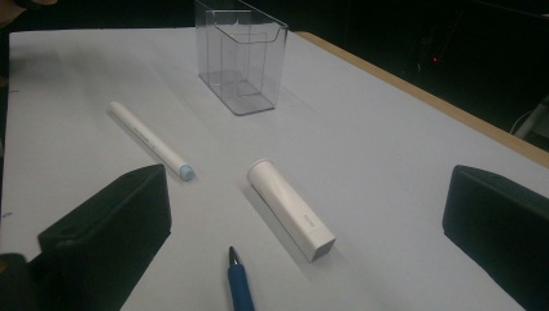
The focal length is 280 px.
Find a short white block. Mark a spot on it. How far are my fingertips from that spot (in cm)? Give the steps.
Where the fingertips would meet: pixel (296, 171), depth ~ 11.2 cm
Short white block: pixel (291, 210), depth ~ 20.5 cm
Forward = object depth - fingertip depth = 20.5 - 11.2 = 9.3 cm
Right of the fingertips ~ 0.4 cm
Down from the fingertips ~ 3.4 cm
Distance = sqrt(forward**2 + right**2 + down**2) = sqrt(9.3**2 + 0.4**2 + 3.4**2) = 9.9 cm
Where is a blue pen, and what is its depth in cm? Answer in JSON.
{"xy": [240, 285], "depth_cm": 16.8}
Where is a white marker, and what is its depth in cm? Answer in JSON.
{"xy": [150, 139], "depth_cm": 26.4}
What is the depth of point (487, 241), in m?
0.072
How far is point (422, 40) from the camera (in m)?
1.770
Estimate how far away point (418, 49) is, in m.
1.781
